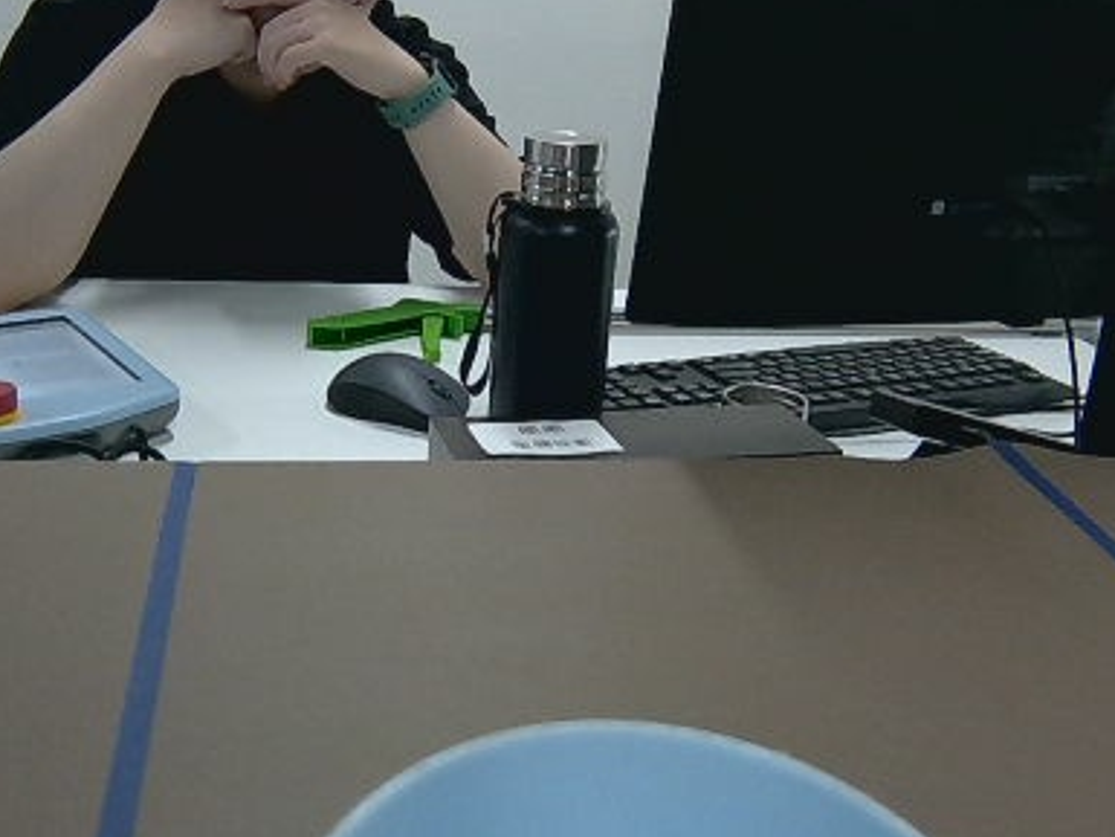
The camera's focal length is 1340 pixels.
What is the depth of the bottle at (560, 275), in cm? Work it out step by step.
Actual size: about 7.0 cm
Edges: (493, 273), (611, 277)
Size in the image = sqrt((611 - 493)^2 + (277 - 273)^2) = 118 px
Distance = focal length * actual size / size in the image = 1340 * 7.0 / 118 = 79.5 cm
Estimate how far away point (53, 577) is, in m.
0.50
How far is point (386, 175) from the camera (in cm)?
126.8
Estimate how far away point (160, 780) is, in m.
0.39
